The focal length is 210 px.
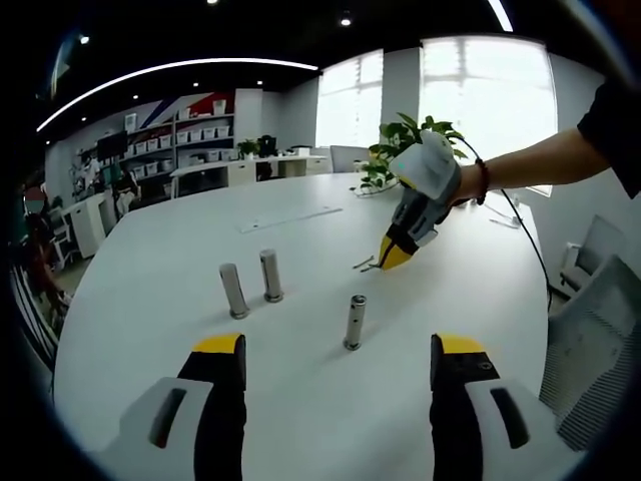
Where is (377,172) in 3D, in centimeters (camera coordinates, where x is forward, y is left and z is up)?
(81.8, -17.8, 29.1)

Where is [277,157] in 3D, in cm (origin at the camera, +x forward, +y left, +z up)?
(319.9, 91.3, 142.2)

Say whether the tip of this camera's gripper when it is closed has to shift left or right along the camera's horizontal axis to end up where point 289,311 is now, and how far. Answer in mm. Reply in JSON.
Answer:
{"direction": "left", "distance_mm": 56}

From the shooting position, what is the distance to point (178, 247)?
36.4 centimetres

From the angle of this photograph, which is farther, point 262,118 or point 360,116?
point 262,118

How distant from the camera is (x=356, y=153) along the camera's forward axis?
179.1 cm

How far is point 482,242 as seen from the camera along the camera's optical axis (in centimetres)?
45.8

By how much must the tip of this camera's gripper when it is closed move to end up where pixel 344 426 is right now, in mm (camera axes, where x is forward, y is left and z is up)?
(5, -5, -84)

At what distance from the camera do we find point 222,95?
3866 mm

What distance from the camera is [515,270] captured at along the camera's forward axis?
1.089ft

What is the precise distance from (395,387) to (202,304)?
0.245 meters

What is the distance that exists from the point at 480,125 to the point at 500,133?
0.845 feet

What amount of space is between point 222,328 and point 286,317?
78mm

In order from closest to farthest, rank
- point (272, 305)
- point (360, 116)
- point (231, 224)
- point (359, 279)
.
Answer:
point (272, 305), point (359, 279), point (231, 224), point (360, 116)

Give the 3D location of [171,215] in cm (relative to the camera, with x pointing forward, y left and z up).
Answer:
(54.4, 53.2, 9.3)

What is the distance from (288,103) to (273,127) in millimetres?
790

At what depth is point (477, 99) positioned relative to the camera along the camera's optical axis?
1.559 metres

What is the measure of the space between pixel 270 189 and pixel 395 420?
0.861 m

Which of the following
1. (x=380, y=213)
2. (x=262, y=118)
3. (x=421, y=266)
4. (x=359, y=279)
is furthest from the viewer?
(x=262, y=118)

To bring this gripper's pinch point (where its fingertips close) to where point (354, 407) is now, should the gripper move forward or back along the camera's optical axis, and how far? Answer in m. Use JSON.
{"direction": "forward", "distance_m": 0.021}

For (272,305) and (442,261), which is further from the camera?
(442,261)

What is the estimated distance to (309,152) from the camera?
13.670 feet

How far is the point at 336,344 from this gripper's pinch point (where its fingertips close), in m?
0.096

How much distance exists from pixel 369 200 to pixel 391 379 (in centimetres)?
63.1

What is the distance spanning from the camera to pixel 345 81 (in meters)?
3.131

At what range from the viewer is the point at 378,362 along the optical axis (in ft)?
0.591
